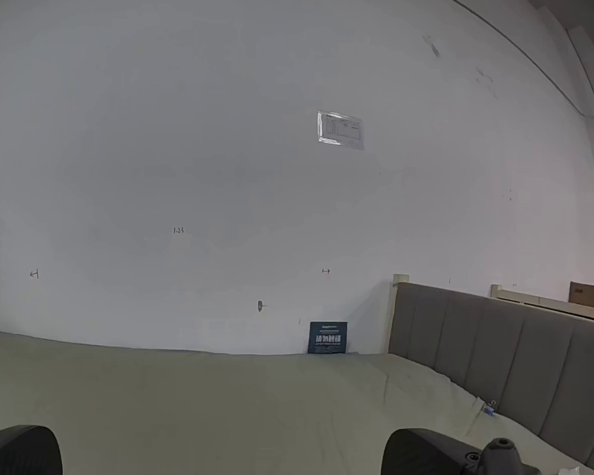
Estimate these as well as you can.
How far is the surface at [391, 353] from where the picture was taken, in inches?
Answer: The depth of the surface at [391, 353] is 44.8 in.
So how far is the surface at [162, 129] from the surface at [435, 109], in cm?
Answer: The surface at [162, 129] and the surface at [435, 109] sit about 143.0 cm from each other.
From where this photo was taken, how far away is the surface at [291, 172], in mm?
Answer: From where the picture was taken, the surface at [291, 172] is about 1195 mm away.
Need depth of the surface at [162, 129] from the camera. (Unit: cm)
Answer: The range from the camera to the surface at [162, 129] is 104.8 cm.
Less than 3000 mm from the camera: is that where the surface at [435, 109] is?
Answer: yes
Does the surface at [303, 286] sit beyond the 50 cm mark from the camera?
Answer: yes
